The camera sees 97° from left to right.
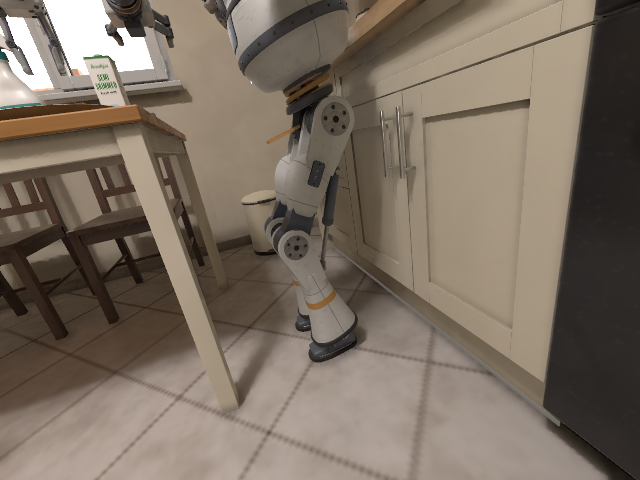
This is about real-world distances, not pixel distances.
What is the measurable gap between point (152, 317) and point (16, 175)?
0.761 meters

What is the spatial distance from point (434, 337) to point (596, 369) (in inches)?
19.30

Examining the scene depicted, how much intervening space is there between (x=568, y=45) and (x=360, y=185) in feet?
2.338

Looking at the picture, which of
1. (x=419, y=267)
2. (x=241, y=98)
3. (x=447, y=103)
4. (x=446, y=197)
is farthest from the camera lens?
(x=241, y=98)

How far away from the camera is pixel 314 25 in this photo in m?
0.581

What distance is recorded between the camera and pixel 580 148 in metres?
0.375

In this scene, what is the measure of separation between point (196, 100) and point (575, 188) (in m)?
1.920

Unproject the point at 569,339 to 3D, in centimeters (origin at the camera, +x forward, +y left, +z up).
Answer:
(45.5, -40.0, -16.0)

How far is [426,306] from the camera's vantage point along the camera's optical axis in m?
0.958

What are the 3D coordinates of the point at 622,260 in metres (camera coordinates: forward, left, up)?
(0.364, -0.388, -0.026)

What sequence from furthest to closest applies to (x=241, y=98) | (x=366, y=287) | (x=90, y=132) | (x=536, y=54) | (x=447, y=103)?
1. (x=241, y=98)
2. (x=366, y=287)
3. (x=447, y=103)
4. (x=90, y=132)
5. (x=536, y=54)

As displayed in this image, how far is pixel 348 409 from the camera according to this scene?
717 mm

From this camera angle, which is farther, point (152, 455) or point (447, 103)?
point (152, 455)

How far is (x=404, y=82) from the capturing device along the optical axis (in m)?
0.677

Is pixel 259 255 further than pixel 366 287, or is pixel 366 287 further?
pixel 259 255

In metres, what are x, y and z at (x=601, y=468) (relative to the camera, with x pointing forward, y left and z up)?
(0.522, -0.518, -0.421)

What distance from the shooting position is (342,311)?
0.845 m

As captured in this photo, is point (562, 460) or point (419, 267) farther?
point (419, 267)

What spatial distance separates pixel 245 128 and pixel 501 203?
1.721m

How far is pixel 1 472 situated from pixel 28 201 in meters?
1.476

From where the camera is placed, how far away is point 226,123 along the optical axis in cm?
183.3

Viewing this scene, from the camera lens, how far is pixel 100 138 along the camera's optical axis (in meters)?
0.519

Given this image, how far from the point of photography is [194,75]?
1.707 metres
